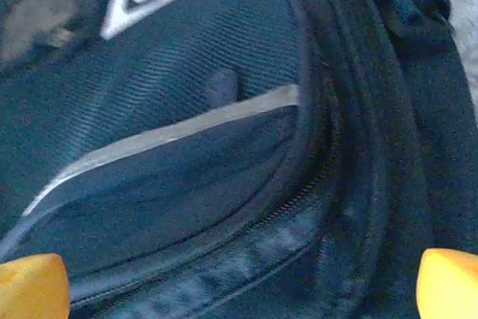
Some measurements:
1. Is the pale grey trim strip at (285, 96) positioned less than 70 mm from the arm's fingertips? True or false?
False.
